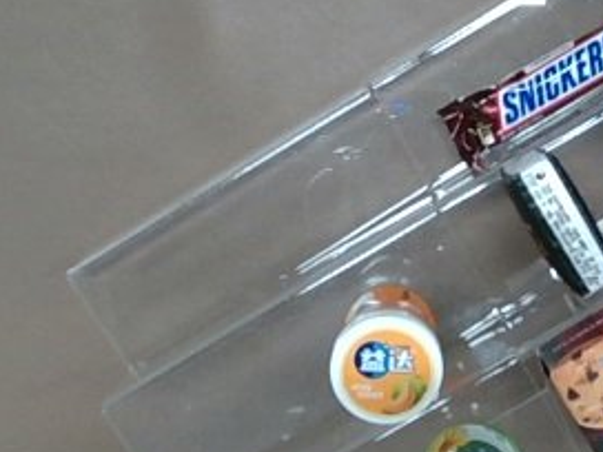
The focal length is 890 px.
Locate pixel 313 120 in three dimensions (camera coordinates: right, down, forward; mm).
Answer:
(8, -68, 577)

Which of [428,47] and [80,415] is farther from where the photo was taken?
[80,415]

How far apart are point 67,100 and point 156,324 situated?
156 millimetres

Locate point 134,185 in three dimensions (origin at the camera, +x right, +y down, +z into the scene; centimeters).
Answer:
(-10.8, -2.7, 59.8)

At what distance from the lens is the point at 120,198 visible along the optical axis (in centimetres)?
60.0

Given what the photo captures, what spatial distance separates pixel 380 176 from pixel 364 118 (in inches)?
1.54

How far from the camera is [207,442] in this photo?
60.5 cm

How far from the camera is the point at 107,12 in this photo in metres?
0.587

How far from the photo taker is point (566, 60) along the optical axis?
43.3cm

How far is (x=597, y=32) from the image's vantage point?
1.420ft

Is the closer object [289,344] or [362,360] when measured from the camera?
[362,360]

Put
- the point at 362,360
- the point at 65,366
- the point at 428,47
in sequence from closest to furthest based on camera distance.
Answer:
the point at 362,360 < the point at 428,47 < the point at 65,366

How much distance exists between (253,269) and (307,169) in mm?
75

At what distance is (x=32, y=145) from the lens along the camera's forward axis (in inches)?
23.72

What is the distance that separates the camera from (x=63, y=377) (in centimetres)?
62.2

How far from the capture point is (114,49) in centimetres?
58.9

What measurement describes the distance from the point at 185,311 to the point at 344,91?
181 mm

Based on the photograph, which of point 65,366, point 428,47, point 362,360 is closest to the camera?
point 362,360

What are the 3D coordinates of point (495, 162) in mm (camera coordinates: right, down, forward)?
(98, -32, 439)

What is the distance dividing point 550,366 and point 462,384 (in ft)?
0.220

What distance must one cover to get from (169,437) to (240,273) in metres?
0.120

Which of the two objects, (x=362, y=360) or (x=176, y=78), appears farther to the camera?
(x=176, y=78)

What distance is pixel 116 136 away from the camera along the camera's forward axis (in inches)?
23.44
